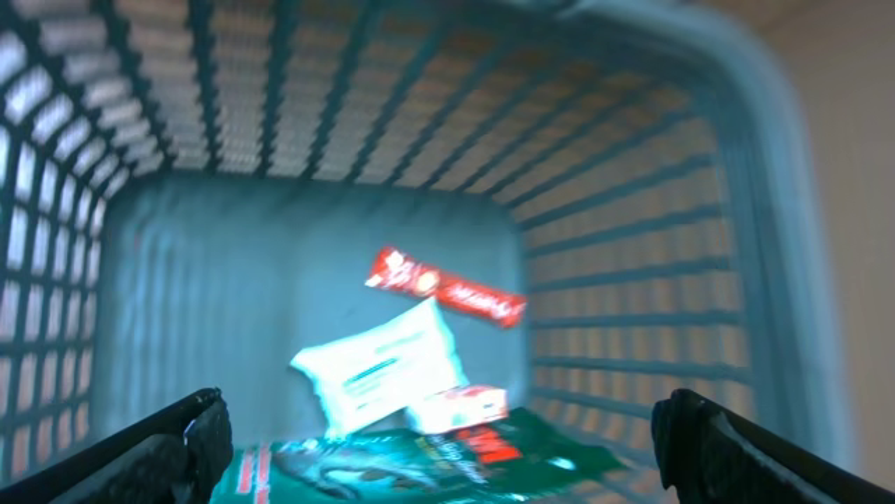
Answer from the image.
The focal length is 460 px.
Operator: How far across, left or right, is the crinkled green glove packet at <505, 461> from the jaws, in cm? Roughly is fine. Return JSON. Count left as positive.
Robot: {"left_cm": -4}
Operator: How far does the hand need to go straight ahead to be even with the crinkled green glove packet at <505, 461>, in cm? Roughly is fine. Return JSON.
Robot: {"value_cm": 15}
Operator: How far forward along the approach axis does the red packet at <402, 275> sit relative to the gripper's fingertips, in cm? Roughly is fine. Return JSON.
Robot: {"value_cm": 29}
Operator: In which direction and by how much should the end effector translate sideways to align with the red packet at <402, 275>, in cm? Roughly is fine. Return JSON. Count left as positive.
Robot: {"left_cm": 4}
